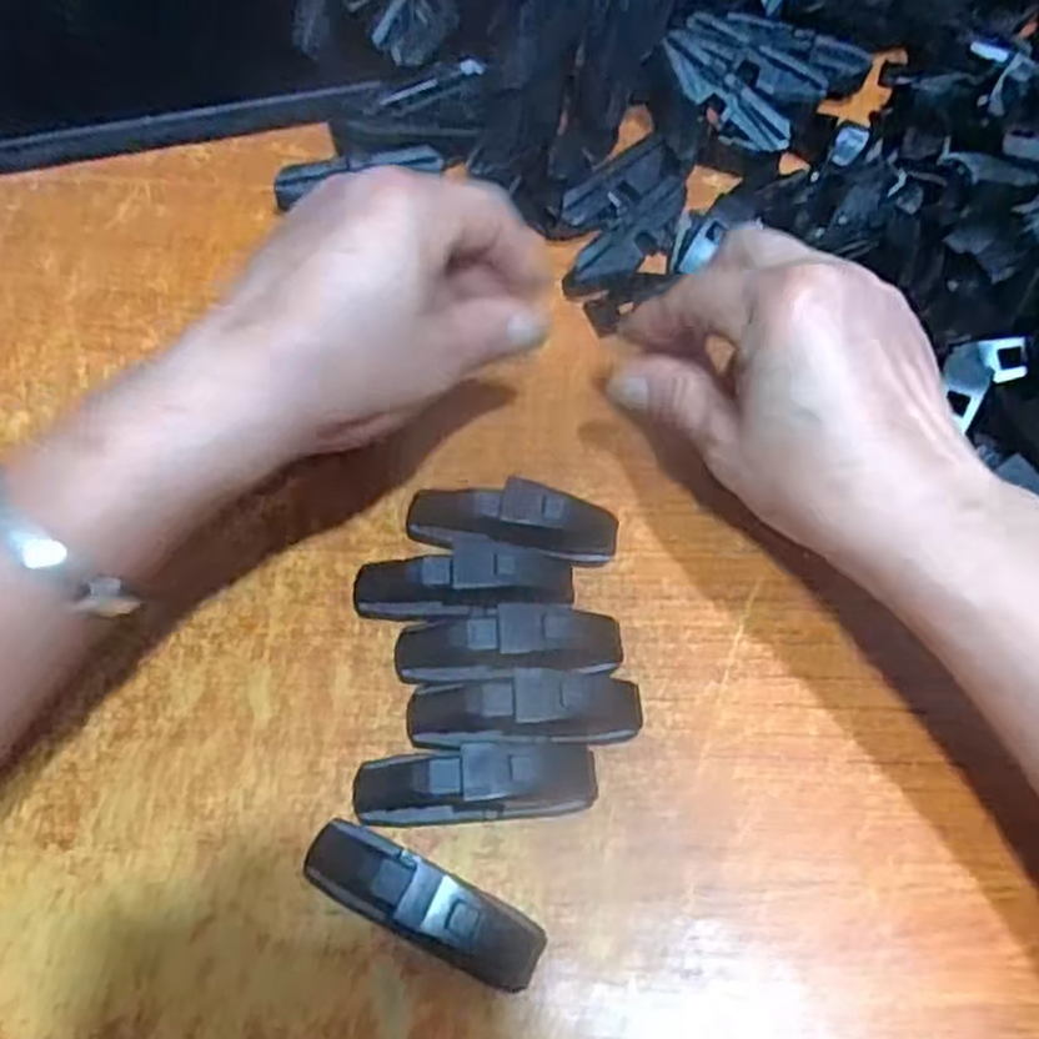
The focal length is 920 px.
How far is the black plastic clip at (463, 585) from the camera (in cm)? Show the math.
Edges: (353, 592), (571, 567)
True size ≈ 7.6 cm
Apparent size = √((571 − 353)² + (592 − 567)²) = 219 px
Distance = focal length × true size ÷ apparent size = 920 × 7.6 ÷ 219 = 31.9 cm
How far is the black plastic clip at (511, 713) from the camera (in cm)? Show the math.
Edges: (406, 708), (642, 707)
True size ≈ 7.5 cm
Apparent size = √((642 − 406)² + (708 − 707)²) = 236 px
Distance = focal length × true size ÷ apparent size = 920 × 7.5 ÷ 236 = 29.2 cm
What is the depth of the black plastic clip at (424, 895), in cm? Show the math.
Edges: (311, 843), (536, 967)
True size ≈ 7.5 cm
Apparent size = √((536 − 311)² + (967 − 843)²) = 257 px
Distance = focal length × true size ÷ apparent size = 920 × 7.5 ÷ 257 = 26.8 cm
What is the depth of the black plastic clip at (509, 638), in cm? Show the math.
Edges: (395, 650), (619, 634)
True size ≈ 7.5 cm
Apparent size = √((619 − 395)² + (650 − 634)²) = 225 px
Distance = focal length × true size ÷ apparent size = 920 × 7.5 ÷ 225 = 30.7 cm
